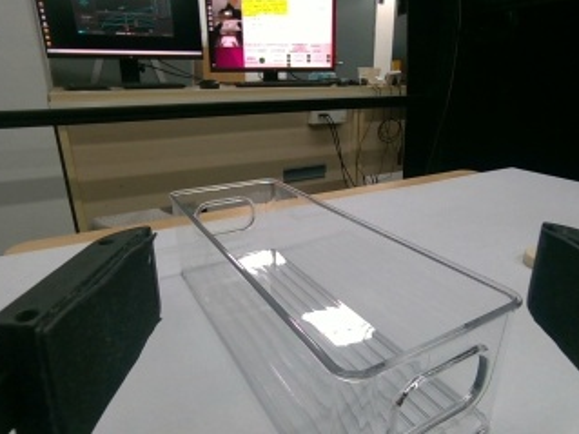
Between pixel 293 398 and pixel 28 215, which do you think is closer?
pixel 293 398

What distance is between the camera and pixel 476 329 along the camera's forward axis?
0.15 metres

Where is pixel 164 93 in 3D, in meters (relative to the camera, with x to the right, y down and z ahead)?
(-0.444, -0.439, 1.409)

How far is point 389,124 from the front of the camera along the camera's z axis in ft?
6.24

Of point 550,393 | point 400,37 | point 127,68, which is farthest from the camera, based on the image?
point 400,37

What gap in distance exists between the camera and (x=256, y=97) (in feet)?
5.02

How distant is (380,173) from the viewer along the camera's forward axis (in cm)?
197.2

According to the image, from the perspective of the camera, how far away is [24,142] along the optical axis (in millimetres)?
1235

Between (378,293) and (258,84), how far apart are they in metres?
1.66

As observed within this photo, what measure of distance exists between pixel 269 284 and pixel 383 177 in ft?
5.72

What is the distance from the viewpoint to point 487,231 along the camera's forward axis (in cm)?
43.6

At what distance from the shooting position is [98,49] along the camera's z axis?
5.307 feet

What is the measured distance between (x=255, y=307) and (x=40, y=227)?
138.2 centimetres

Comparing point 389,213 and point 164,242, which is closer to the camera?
point 164,242

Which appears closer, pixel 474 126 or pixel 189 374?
pixel 189 374

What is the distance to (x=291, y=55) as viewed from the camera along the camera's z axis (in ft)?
6.26

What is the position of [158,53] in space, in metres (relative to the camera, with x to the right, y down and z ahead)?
(-0.565, -0.709, 1.717)

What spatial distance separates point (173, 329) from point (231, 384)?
75 millimetres

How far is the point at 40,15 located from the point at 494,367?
1.88 m

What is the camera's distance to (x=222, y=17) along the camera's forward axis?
5.821ft

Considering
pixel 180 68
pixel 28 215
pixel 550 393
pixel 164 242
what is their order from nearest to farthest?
pixel 550 393 → pixel 164 242 → pixel 28 215 → pixel 180 68

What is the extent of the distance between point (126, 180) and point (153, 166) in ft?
0.35

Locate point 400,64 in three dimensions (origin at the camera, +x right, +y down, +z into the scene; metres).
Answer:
(0.607, -0.836, 2.130)
